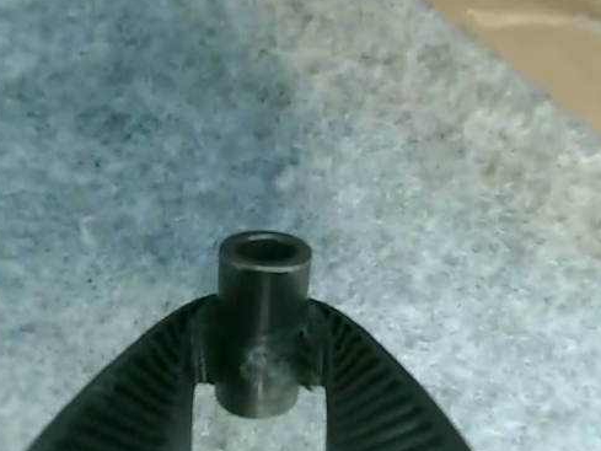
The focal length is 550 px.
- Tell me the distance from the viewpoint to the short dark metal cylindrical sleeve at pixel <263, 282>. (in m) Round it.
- about 0.11 m
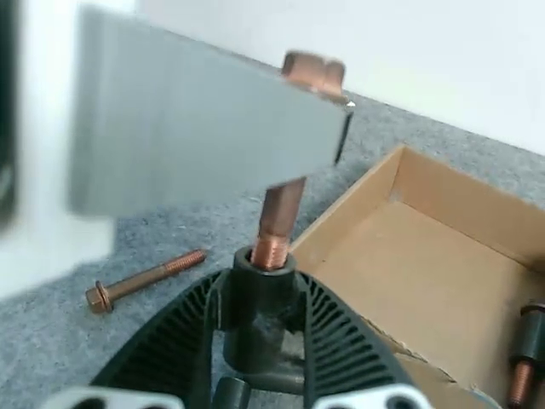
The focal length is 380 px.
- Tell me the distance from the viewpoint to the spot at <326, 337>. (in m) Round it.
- about 0.09 m
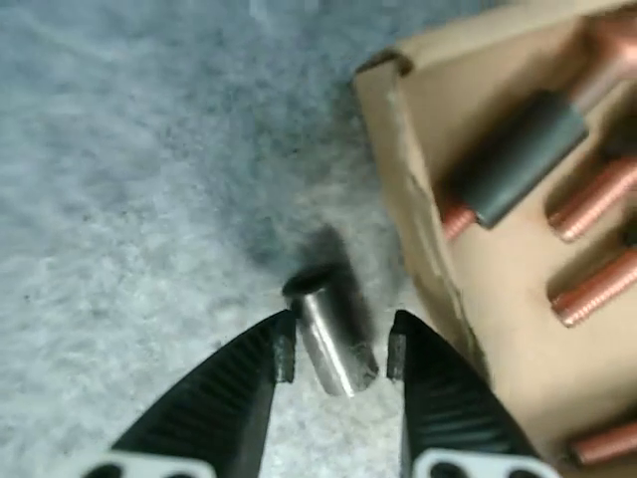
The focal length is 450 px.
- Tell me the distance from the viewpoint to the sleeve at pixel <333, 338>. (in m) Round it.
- about 0.12 m
